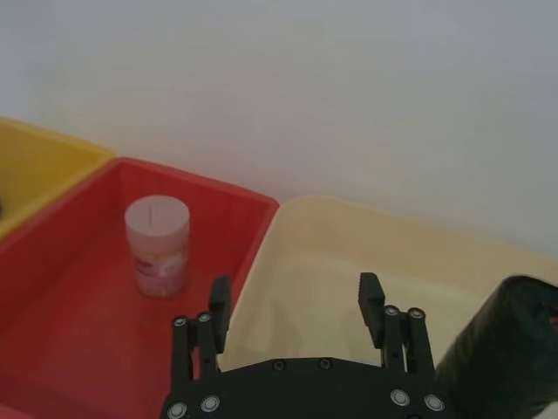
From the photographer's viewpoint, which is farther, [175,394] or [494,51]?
[494,51]

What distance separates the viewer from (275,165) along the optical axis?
0.409 metres

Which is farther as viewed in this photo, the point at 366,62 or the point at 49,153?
the point at 49,153

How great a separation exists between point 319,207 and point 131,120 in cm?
25.9

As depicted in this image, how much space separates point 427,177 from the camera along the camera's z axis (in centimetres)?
37.8

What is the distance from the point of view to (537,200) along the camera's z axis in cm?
36.4

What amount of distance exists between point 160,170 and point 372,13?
0.263m

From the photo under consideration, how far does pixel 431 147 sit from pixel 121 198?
0.358 metres

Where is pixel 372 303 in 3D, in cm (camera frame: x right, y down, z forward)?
(4.1, 4.2, 15.4)

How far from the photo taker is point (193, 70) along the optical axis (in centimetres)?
36.7

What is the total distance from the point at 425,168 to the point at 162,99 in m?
0.308

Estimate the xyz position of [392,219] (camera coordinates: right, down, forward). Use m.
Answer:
(0.118, 0.011, 0.360)

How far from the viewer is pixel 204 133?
1.339 ft

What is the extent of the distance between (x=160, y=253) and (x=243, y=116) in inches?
6.94

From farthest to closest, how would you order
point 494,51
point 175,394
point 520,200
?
point 520,200 > point 494,51 > point 175,394

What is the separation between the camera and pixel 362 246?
1.247 feet

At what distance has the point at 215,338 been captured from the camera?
14.3cm

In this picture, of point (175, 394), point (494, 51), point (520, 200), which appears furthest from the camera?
point (520, 200)

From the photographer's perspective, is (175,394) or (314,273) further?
(314,273)

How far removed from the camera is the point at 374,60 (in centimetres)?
32.1

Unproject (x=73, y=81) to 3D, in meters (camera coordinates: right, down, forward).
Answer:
(-0.258, -0.159, 0.423)

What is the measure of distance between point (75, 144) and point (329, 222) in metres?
0.314

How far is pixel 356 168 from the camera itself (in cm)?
39.1
